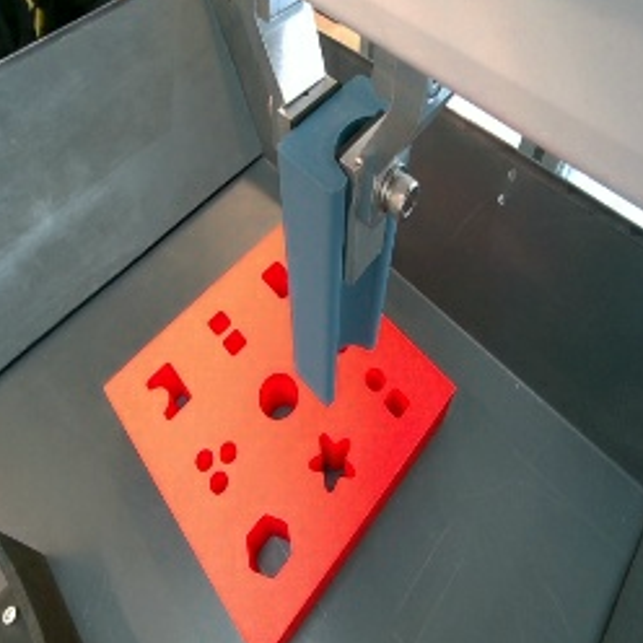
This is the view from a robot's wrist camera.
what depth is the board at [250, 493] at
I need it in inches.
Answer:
12.6 inches.
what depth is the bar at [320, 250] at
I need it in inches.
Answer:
5.2 inches.
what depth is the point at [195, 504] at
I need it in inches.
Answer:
12.5 inches.
